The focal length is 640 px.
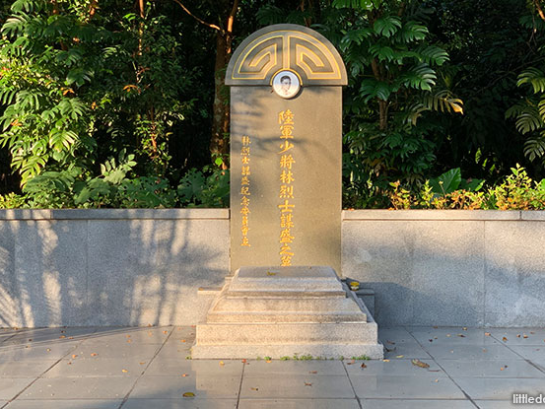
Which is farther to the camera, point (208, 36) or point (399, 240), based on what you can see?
point (208, 36)

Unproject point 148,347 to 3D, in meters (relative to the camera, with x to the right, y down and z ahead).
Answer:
(-1.28, 1.48, 6.64)

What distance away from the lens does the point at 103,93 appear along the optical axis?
9.49m

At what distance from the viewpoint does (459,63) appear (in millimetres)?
12363

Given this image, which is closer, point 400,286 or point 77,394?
point 77,394

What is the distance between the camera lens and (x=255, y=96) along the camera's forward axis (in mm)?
7631

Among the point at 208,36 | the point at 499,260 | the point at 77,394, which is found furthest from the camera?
the point at 208,36

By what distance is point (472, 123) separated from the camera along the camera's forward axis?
11130mm

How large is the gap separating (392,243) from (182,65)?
7352 millimetres

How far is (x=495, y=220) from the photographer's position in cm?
752

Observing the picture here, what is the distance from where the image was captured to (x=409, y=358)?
6.16 m

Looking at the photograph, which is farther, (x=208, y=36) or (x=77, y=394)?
(x=208, y=36)

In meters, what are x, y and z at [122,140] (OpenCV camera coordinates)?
(-2.51, -1.07, 10.75)

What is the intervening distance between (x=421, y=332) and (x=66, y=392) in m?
4.00

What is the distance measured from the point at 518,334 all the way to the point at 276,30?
448 centimetres

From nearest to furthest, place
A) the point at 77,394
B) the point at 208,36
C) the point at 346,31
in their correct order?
the point at 77,394 < the point at 346,31 < the point at 208,36

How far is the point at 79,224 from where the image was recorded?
762 cm

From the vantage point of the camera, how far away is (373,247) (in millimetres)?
7629

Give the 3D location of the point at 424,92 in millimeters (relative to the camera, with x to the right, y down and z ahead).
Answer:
(2186, -1618, 9213)

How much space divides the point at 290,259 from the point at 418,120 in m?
3.41

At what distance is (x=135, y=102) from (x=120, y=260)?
133 inches

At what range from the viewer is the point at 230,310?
6.27 meters

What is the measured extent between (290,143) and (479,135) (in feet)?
15.7
